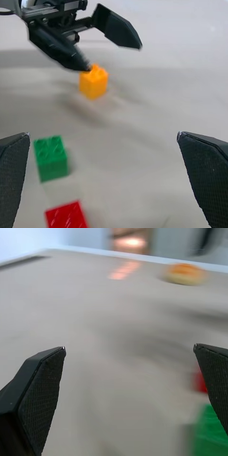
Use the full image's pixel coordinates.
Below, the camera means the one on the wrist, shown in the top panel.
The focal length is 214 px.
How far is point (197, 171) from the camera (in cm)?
8.4
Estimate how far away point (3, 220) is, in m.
0.069
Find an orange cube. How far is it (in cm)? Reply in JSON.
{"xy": [94, 81], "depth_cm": 28.8}
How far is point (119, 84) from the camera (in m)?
0.341
